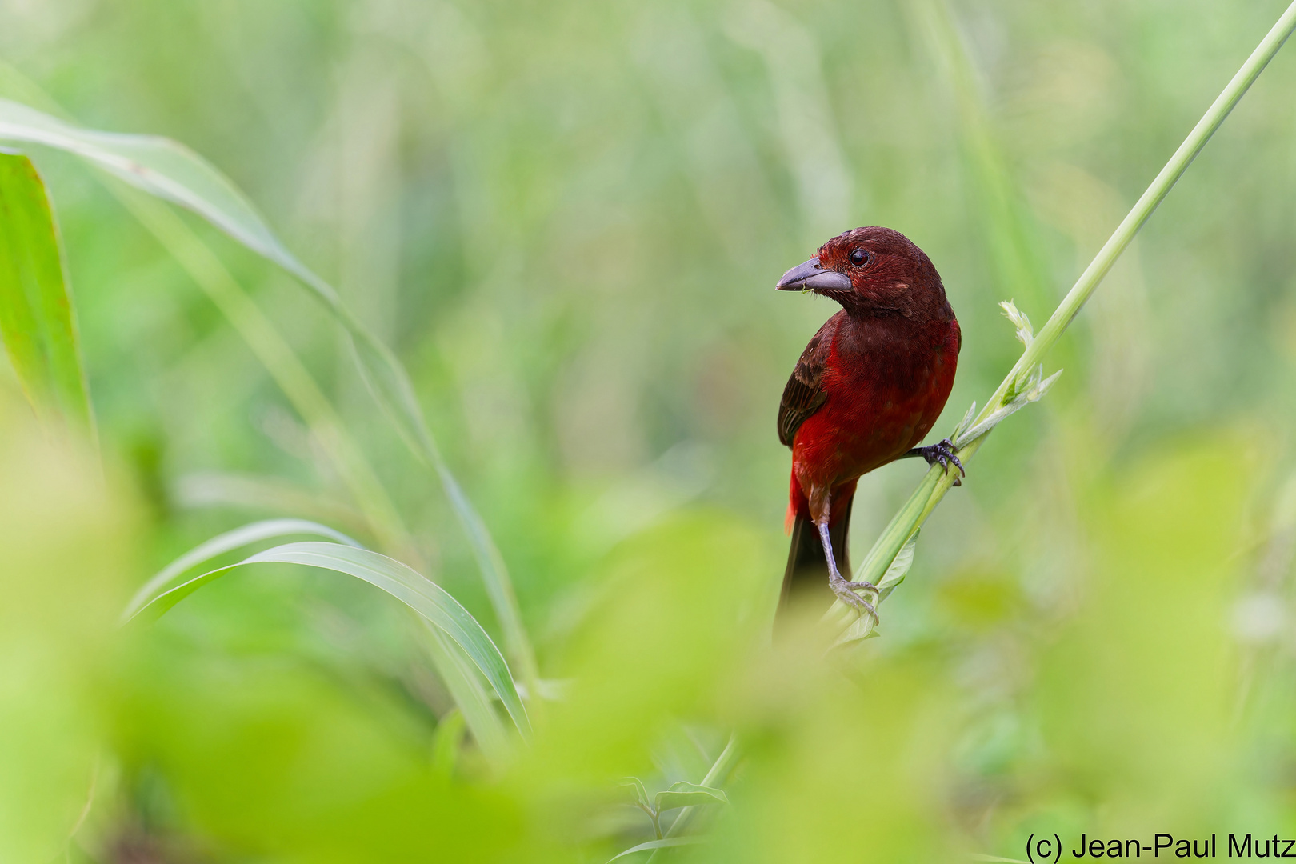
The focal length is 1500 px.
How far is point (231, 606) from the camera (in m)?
0.670
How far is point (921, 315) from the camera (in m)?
0.450
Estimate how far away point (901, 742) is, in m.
0.218
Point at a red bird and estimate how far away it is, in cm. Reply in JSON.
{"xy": [861, 391], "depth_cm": 47.0}
